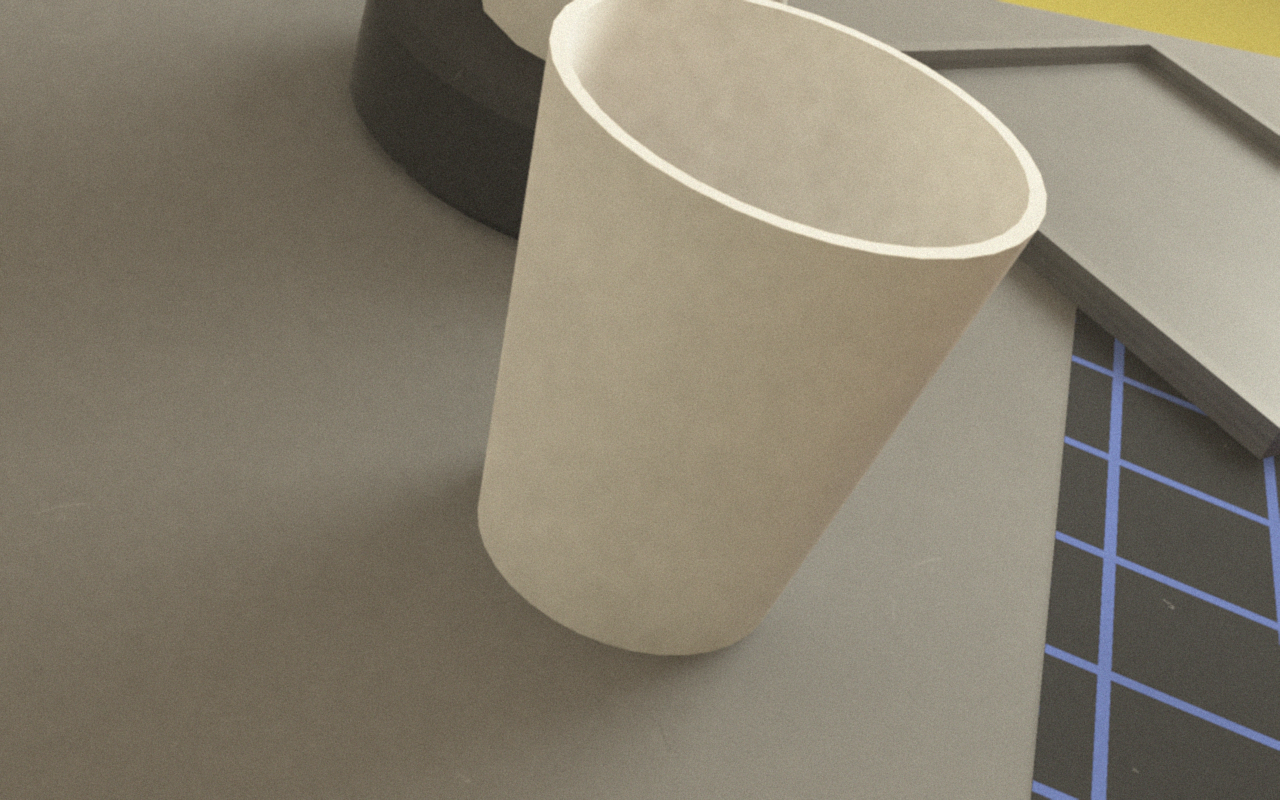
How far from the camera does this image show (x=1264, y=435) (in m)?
0.453

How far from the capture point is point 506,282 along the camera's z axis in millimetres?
413

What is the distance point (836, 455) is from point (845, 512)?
8.5cm

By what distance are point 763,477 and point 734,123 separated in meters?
0.079

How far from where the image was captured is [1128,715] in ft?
1.164

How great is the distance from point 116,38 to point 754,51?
0.637ft

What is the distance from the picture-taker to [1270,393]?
479 millimetres

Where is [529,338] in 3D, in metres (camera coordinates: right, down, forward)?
(-0.019, -0.010, 0.303)

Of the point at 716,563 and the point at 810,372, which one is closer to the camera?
the point at 810,372

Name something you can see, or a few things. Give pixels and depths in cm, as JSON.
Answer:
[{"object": "cup", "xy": [722, 313], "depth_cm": 27.2}]

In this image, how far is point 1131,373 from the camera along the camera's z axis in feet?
1.545

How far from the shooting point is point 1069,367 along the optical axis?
46.4cm

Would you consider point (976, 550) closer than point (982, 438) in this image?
Yes

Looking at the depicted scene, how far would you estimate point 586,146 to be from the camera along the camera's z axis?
0.897 feet

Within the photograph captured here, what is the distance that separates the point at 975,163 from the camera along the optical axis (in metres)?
0.318

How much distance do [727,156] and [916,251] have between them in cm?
8.3

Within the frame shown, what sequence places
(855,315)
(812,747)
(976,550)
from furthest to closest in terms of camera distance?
1. (976,550)
2. (812,747)
3. (855,315)

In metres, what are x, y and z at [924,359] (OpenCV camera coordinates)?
(0.046, -0.007, 0.289)
